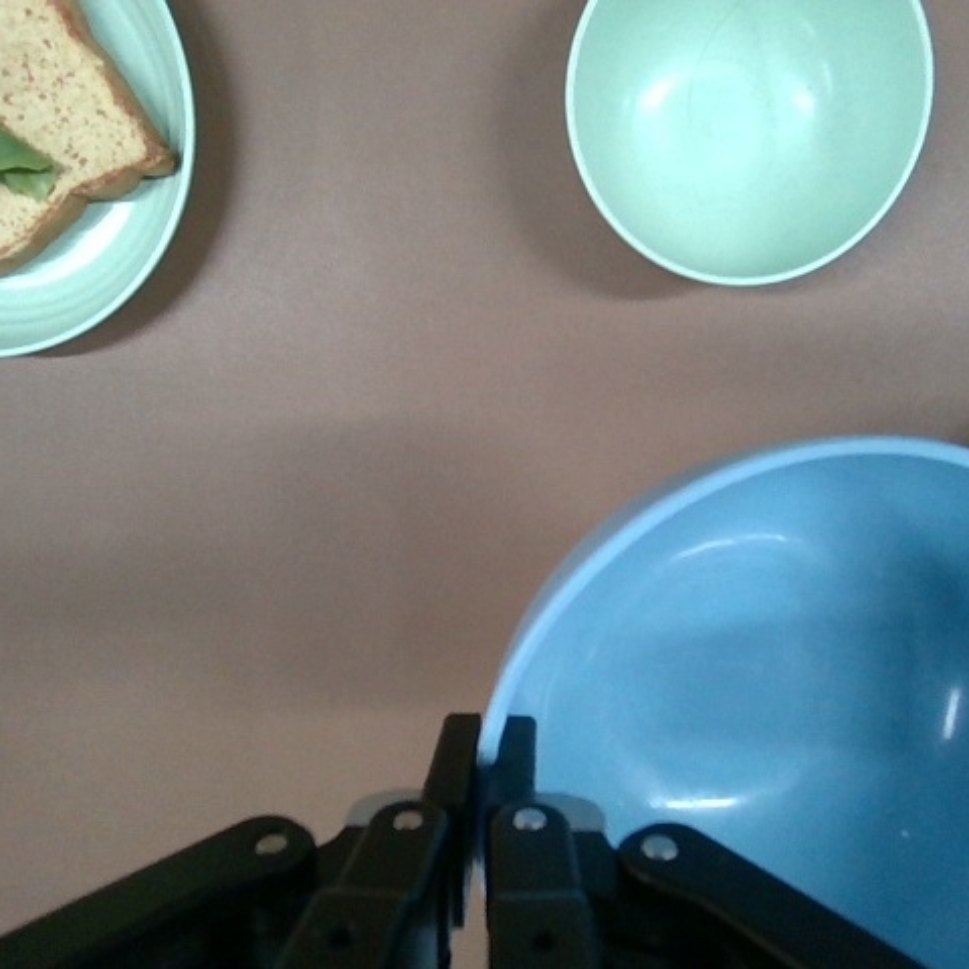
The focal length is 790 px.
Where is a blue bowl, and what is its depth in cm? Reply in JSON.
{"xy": [860, 657], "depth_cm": 18.7}
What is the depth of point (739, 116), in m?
0.33
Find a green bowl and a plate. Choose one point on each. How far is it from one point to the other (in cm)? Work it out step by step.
Green bowl: at (747, 132), depth ~ 33.2 cm
Plate: at (27, 311), depth ~ 34.3 cm
Difference across the image ~ 32.4 cm
Depth difference = 34.3 - 33.2 = 1.1 cm
Distance = sqrt(difference across the image**2 + depth difference**2) = sqrt(32.4**2 + 1.1**2) = 32.4 cm
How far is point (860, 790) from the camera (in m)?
0.19
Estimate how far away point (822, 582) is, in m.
0.18
